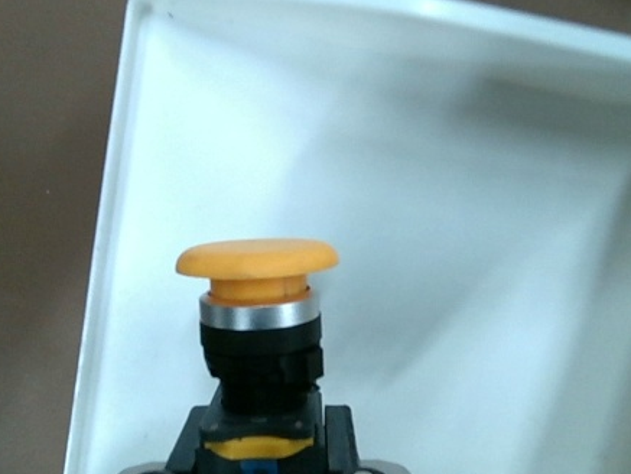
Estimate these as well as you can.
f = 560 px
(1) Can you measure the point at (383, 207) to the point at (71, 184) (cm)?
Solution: Around 29.0 cm.
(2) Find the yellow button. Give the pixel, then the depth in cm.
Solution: (257, 262), 12.8 cm
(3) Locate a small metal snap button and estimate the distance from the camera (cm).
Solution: I don't see the small metal snap button anywhere in the frame.
